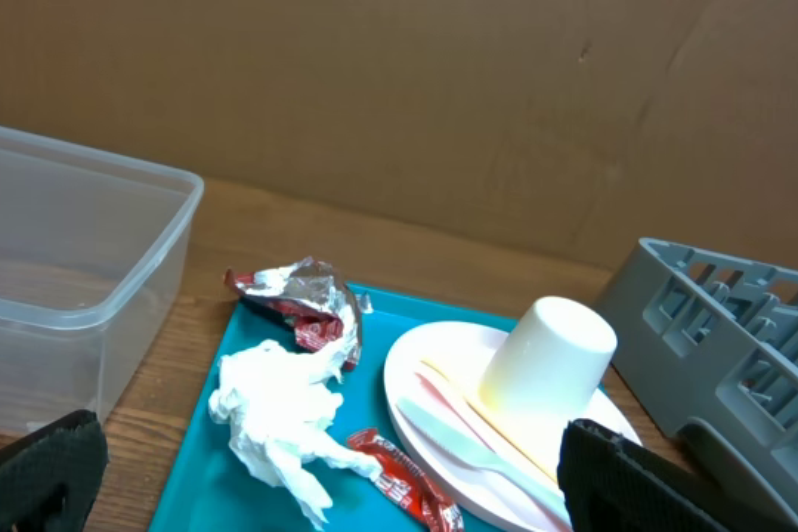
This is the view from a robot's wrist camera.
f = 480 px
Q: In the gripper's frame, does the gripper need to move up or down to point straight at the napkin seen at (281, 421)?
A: Down
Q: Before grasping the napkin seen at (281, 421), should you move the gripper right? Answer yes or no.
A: No
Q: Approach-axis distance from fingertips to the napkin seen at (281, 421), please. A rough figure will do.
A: About 0.12 m
